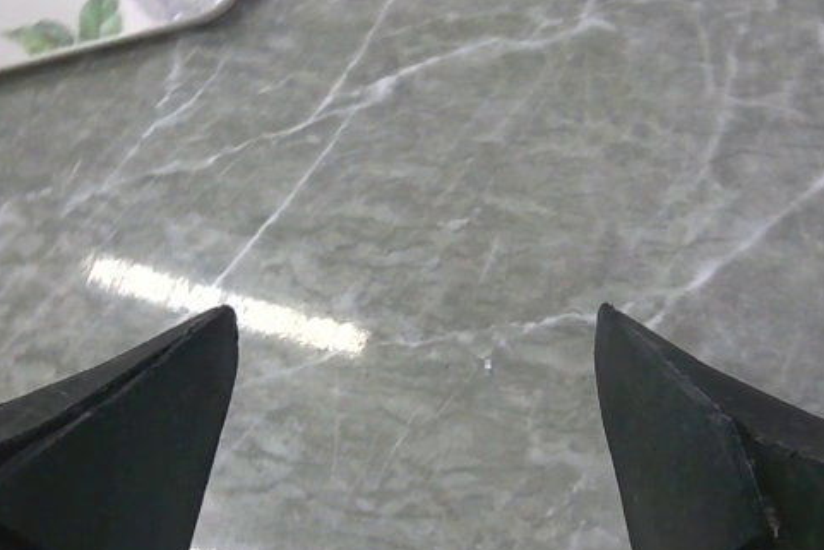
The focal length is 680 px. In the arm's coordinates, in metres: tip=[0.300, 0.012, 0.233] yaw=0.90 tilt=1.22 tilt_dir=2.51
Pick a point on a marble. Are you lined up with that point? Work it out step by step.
Marble: at (523, 81)
Going straight down, the gripper lands at: (470, 417)
Error right in the picture ≈ 0.035 m
Error up in the picture ≈ 0.202 m
Picture right, in the arm's axes = (cos(yaw), sin(yaw)) = (cos(0.90), sin(0.90)) = (0.622, 0.783)
Picture up, in the arm's axes = (-sin(yaw), cos(yaw)) = (-0.783, 0.622)
Move = error right × picture right + error up × picture up = 0.035 × (0.622, 0.783) + 0.202 × (-0.783, 0.622) = (-0.136, 0.153) m
New position = tip + move = (0.300, 0.012) + (-0.136, 0.153) = (0.164, 0.165) m
Distance to move = √((-0.136)² + 0.153²) = 0.205 m
Lined up (within 0.02 m)? 0.205 ≥ 0.02, so no
